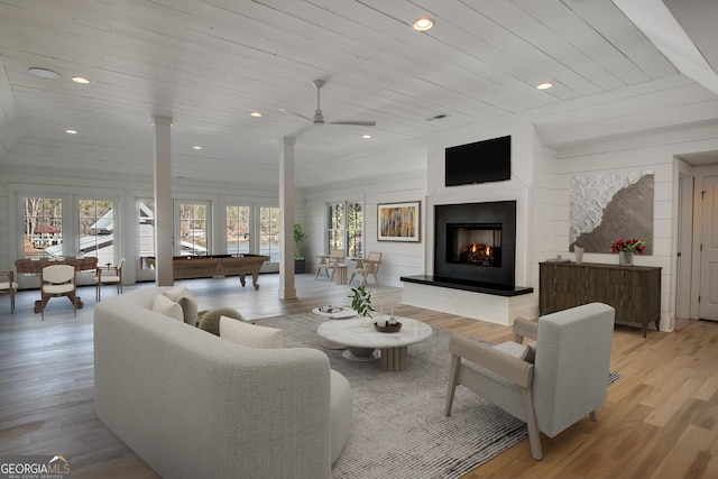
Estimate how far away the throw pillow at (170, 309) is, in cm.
262.3
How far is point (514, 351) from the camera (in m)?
2.803
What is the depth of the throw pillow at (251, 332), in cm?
214.5
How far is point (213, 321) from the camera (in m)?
2.943
